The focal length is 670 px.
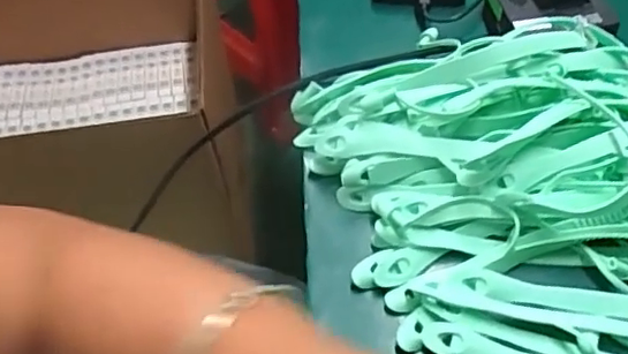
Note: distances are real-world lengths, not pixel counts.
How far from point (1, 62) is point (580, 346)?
1.066 m

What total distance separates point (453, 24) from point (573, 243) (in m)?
0.199

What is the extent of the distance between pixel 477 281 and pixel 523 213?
46mm

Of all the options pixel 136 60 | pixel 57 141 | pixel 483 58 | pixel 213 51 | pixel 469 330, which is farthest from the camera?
pixel 213 51

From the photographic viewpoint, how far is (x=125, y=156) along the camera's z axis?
0.790 metres

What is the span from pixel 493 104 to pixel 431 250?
9.7 cm

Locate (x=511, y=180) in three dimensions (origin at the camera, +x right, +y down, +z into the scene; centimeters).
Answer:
(11.1, 0.2, 36.8)

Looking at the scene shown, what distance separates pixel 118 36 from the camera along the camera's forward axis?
1108mm

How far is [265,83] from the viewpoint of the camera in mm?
1368

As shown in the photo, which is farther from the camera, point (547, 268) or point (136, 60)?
point (136, 60)

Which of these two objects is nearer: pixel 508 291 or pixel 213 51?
pixel 508 291

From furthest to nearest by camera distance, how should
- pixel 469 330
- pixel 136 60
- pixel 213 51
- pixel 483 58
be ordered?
pixel 213 51 → pixel 136 60 → pixel 483 58 → pixel 469 330

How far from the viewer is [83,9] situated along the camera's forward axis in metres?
1.065

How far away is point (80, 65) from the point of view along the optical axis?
3.716 feet

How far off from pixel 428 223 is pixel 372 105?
0.078m

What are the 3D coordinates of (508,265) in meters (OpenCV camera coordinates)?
(0.108, 0.049, 0.367)

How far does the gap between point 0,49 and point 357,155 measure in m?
0.920

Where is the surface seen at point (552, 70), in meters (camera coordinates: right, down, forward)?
(0.142, -0.063, 0.382)

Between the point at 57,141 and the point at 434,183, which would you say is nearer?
the point at 434,183

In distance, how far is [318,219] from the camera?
402mm

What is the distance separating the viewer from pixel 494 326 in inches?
13.48

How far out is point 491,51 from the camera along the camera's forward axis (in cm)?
38.7

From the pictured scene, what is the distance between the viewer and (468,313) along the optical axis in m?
0.344
